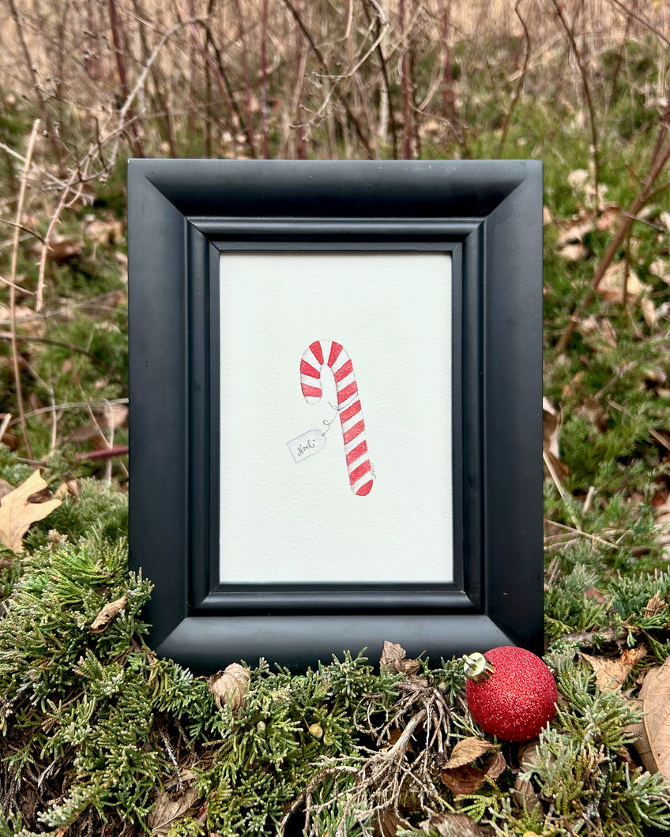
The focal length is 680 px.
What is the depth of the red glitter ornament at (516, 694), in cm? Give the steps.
Endpoints: (510, 646), (510, 741)
Real span ≈ 4.2 cm
Span in pixels = 741 - 646 = 95 px
Distance from the camera = focal length * real span / span in pixels = 680 * 4.2 / 95 = 30.1 cm
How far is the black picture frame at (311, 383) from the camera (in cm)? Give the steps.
Endpoints: (327, 161), (327, 660)
Real span ≈ 25.7 cm
Span in pixels = 660 - 161 = 499 px
Distance from the camera = focal length * real span / span in pixels = 680 * 25.7 / 499 = 35.0 cm
